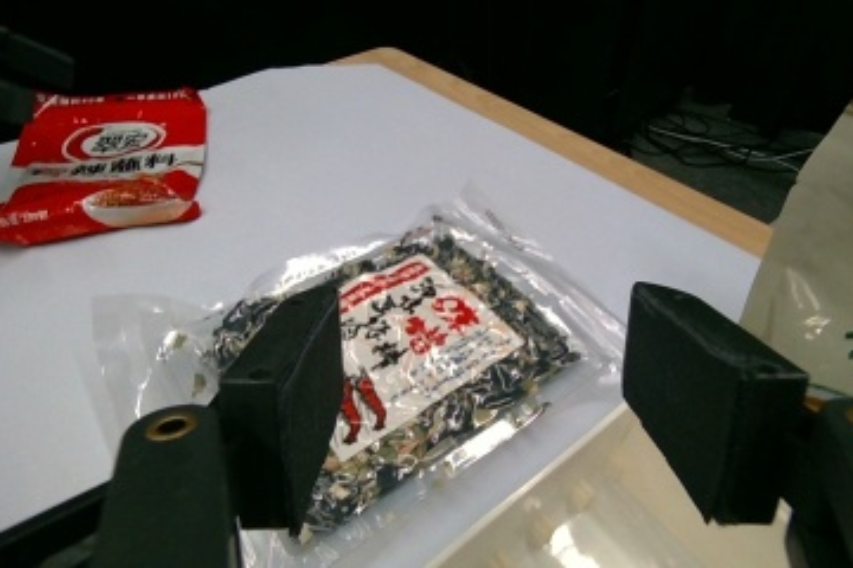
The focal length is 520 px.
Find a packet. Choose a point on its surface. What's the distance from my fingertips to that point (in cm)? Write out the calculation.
Where the fingertips would meet: pixel (480, 314), depth ≈ 11.2 cm
Packet: pixel (107, 162), depth ≈ 44.4 cm
Ahead = object depth − fingertip depth = 44.4 − 11.2 = 33.2 cm
Right of the fingertips ≈ -29.7 cm
Down from the fingertips ≈ -11.2 cm
Straight-line distance = √(ahead² + right² + down²) = √(33.2² + (-29.7)² + (-11.2)²) = 45.9 cm
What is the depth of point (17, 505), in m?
0.241
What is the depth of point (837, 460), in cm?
5.8
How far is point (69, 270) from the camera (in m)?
0.354
